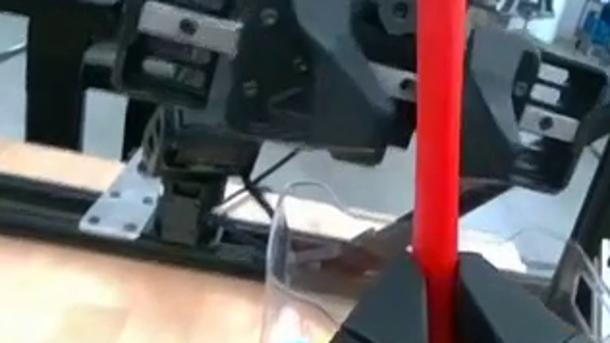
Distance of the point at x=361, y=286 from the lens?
~0.563 meters

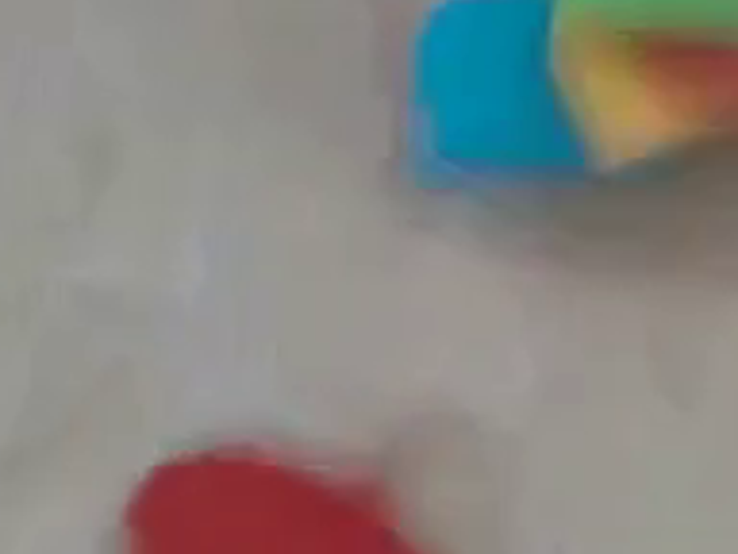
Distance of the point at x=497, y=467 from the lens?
~0.223 meters

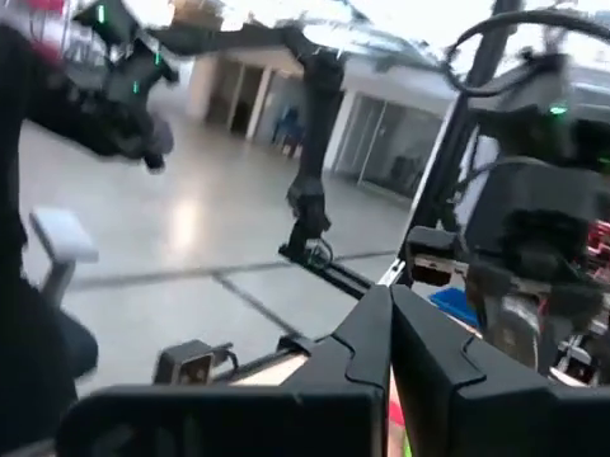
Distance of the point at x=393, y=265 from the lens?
~0.700 meters

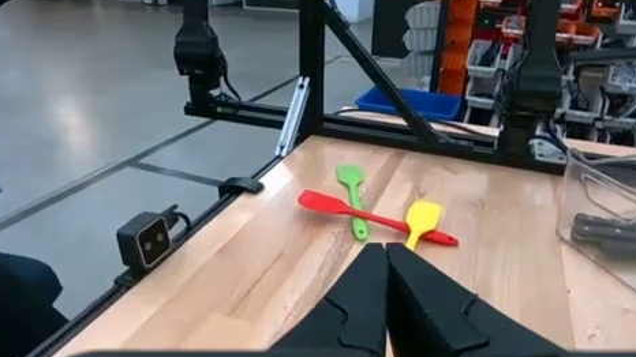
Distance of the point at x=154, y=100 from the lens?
~3.563 meters

